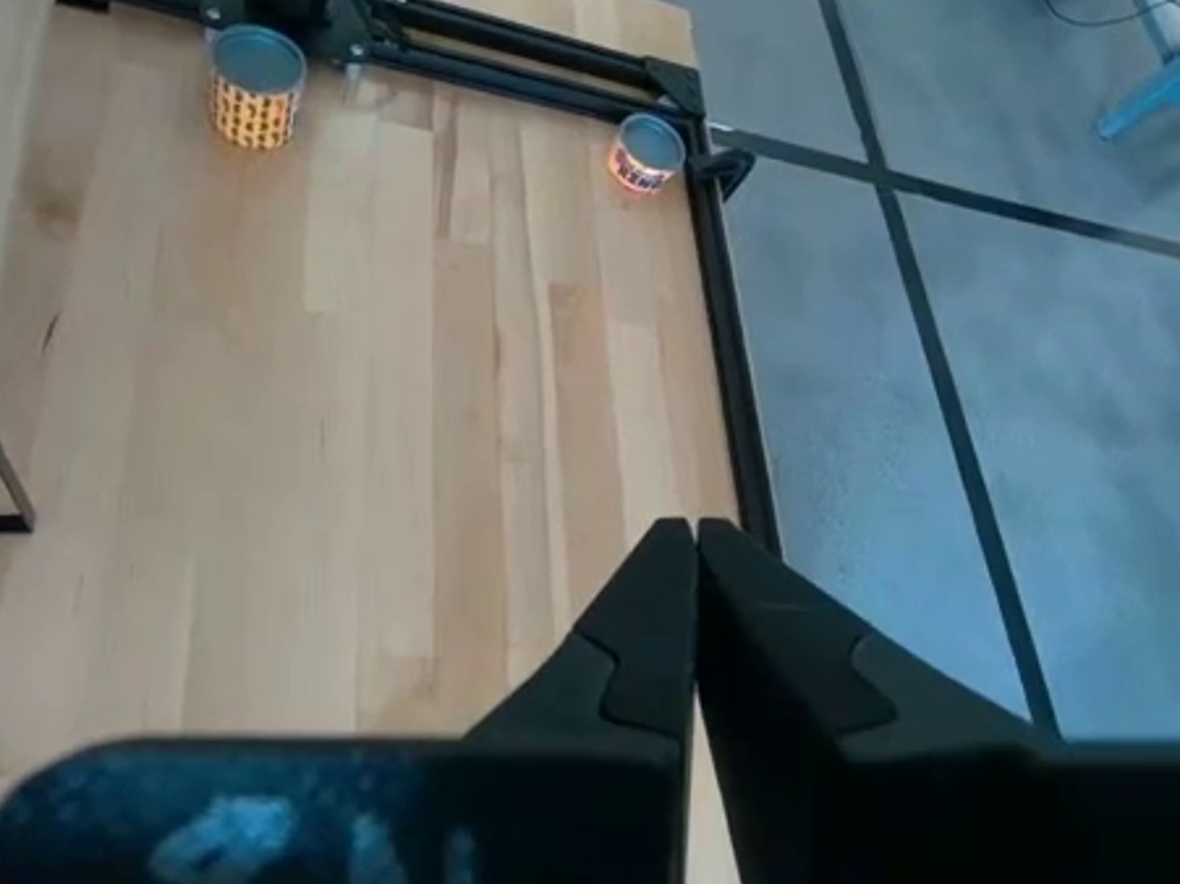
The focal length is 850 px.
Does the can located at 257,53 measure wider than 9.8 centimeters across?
No.
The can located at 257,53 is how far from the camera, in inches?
About 23.7 inches.
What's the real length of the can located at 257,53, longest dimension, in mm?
It's 84 millimeters long.
